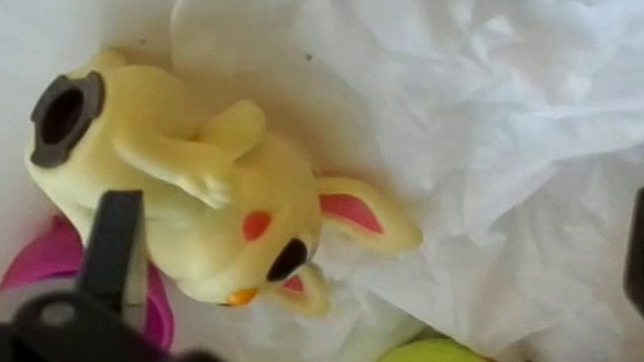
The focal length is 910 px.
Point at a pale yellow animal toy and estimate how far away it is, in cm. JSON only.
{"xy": [241, 200], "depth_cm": 25.6}
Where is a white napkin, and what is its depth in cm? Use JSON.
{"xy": [527, 95], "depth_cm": 28.0}
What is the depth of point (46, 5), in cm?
26.5
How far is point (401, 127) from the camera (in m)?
0.29
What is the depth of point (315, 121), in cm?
29.1
